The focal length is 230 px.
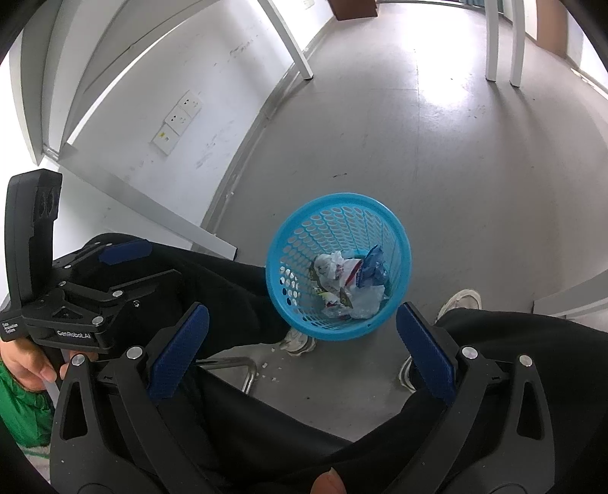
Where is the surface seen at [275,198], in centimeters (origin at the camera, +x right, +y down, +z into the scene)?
(-9.9, -15.7, 84.7)

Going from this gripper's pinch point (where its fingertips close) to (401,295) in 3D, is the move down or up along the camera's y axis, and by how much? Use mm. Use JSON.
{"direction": "down", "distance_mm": 49}

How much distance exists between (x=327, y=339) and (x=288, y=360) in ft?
1.025

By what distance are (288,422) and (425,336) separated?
0.725ft

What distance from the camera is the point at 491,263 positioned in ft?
1.562

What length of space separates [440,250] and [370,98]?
73.8 centimetres

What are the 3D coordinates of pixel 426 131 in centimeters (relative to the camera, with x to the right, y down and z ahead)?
(45.8, -40.2, 70.4)

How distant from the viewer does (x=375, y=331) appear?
1.794 feet

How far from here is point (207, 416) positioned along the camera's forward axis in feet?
0.625

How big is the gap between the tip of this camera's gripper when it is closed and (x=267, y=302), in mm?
365

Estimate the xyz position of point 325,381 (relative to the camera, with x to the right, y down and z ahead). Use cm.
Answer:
(6.2, 37.7, 53.9)

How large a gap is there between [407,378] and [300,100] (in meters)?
1.237

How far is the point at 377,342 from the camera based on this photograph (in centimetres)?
53.4

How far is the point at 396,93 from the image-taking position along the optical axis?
830 mm

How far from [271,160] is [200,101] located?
0.393 meters

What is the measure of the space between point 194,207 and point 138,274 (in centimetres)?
63.6

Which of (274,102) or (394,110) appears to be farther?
(274,102)

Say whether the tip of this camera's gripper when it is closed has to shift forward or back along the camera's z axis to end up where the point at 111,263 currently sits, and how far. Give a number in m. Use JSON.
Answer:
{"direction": "forward", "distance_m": 0.043}

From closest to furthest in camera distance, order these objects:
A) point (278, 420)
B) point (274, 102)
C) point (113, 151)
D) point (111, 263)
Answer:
1. point (111, 263)
2. point (278, 420)
3. point (113, 151)
4. point (274, 102)

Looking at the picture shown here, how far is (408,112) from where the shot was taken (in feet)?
2.513

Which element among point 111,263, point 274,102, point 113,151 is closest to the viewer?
point 111,263

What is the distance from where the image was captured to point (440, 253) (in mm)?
551

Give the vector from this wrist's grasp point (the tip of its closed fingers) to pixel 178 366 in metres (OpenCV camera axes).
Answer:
(-0.052, 0.015, -0.054)

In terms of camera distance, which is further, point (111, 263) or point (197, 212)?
point (197, 212)

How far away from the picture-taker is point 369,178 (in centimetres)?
72.4

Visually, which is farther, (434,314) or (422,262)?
(422,262)

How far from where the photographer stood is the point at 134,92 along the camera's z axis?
0.470 m
